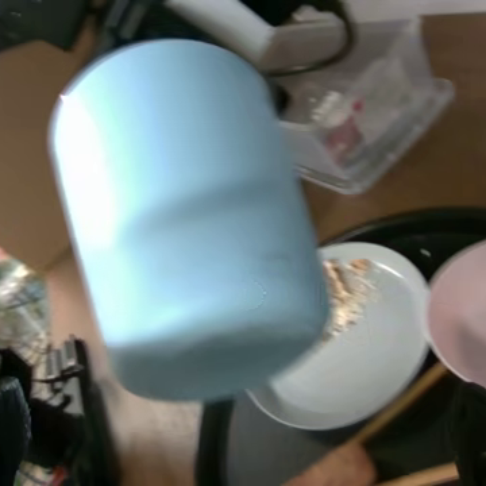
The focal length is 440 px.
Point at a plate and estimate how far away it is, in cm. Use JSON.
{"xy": [354, 371], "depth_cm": 37.5}
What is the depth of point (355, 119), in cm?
49.1
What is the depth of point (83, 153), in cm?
12.4
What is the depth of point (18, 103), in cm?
79.9
